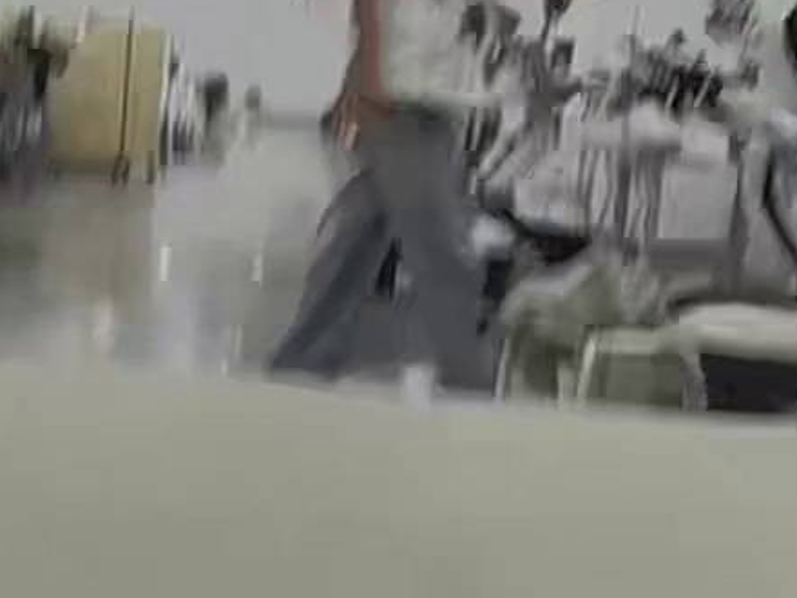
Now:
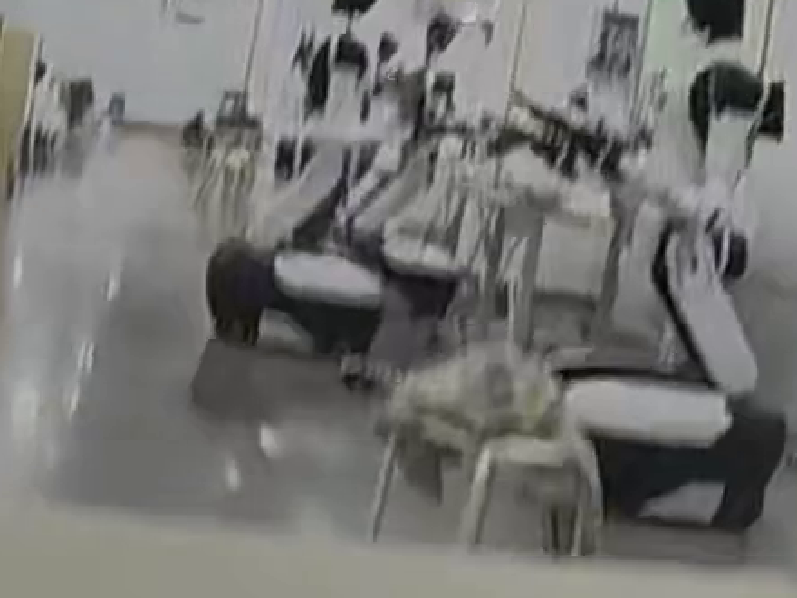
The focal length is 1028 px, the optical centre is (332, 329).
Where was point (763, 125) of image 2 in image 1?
out of view
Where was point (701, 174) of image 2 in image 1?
out of view
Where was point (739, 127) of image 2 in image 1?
out of view
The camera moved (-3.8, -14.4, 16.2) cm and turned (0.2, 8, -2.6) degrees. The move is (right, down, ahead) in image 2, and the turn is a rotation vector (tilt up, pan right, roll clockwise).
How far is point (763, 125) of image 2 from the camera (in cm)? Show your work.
Same point in image 1: out of view, so can't triangulate
Estimated depth ≈ 261.0 cm
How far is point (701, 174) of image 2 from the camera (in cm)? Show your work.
Same point in image 1: out of view, so can't triangulate
Estimated depth ≈ 257.4 cm
